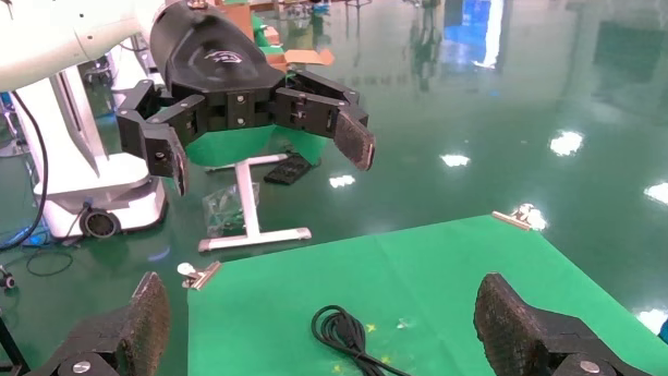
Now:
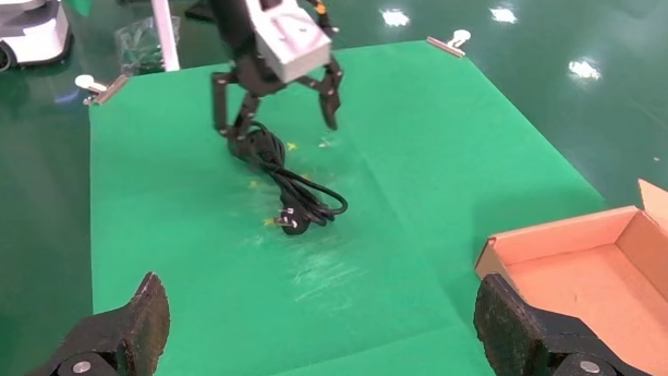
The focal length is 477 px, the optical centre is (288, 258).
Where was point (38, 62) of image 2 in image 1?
[138, 228]
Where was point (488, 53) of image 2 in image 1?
[555, 201]
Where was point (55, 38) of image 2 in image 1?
[153, 207]
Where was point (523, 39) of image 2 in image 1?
[590, 185]
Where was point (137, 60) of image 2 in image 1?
[222, 222]
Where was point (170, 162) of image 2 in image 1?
[259, 347]
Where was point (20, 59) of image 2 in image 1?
[123, 226]
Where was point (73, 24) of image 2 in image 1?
[169, 194]
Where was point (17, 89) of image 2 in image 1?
[119, 251]
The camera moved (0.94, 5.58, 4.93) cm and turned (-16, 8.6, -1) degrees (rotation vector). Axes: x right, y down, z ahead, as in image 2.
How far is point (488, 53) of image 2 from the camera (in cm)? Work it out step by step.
Match in image 1: (555, 201)
Lens distortion: small
Corrected for the turn = (555, 201) rotated by (16, -8.6, 1) degrees = (485, 71)
Parallax in y = 71 - 53 = 18 px
Pixels from centre = 71 - 258 = -187 px
Depth = (focal length * move down - pixels from centre * move ahead) / parallax = (477 * 5.58 - (-187) * 4.93) / 18 = (2661.66 - (-921.91)) / 18 = 3583.57 / 18 = 199.1 cm
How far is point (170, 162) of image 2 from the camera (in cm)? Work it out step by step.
Match in image 1: (259, 347)
Lens distortion: small
Corrected for the turn = (259, 347) rotated by (16, -8.6, 1) degrees = (186, 212)
Parallax in y = 212 - 162 = 50 px
Pixels from centre = 212 - 258 = -46 px
Depth = (focal length * move down - pixels from centre * move ahead) / parallax = (477 * 5.58 - (-46) * 4.93) / 50 = (2661.66 - (-226.78)) / 50 = 2888.44 / 50 = 57.8 cm
